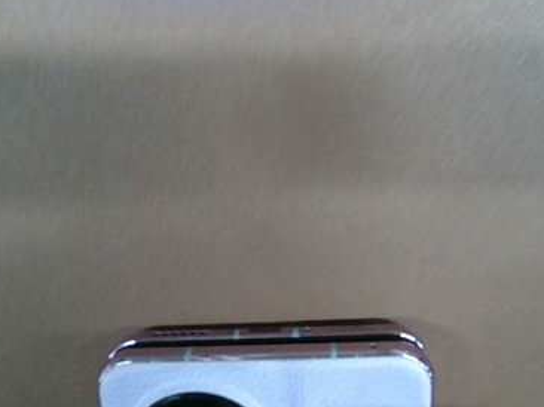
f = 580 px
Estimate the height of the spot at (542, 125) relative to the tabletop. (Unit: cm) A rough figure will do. 0 cm.
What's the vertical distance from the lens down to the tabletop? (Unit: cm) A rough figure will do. 12 cm.
